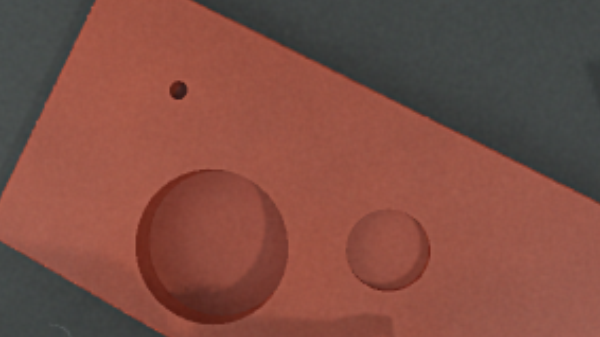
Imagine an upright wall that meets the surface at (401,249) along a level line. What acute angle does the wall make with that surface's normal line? ~0 deg
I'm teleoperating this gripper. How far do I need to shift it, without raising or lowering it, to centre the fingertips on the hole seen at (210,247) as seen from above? ~3 cm
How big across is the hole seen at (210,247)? ~4 cm
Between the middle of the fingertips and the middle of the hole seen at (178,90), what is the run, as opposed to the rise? ~7 cm
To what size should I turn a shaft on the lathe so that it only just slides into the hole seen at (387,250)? ~2 cm
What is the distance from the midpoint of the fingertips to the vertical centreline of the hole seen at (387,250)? ~5 cm
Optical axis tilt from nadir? ~4 deg
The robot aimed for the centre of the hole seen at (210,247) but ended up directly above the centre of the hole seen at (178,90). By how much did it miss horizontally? ~4 cm
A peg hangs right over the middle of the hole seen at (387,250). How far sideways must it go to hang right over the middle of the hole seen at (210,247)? ~4 cm
